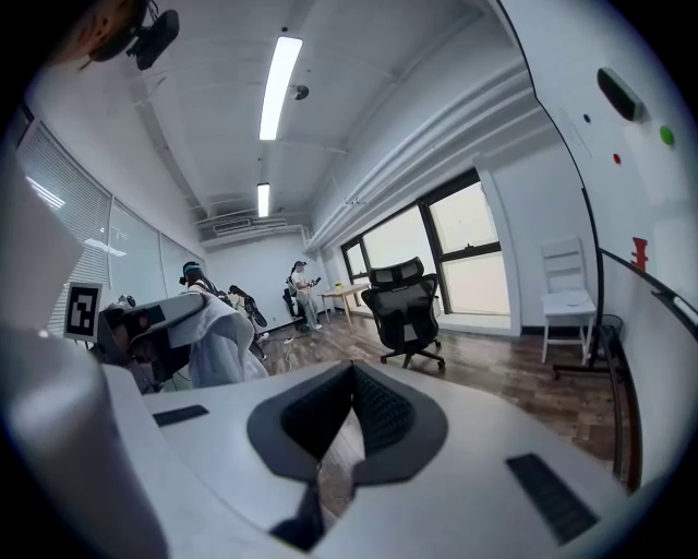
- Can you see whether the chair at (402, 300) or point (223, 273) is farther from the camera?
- Point (223, 273) is further away.
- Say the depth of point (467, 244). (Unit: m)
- Estimated at 1.743 meters.
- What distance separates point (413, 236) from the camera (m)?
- Depth: 2.399 meters.
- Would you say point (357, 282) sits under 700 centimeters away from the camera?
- Yes.
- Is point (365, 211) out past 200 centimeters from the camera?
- Yes.
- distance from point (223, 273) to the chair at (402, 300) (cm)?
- roughly 462.3 centimeters
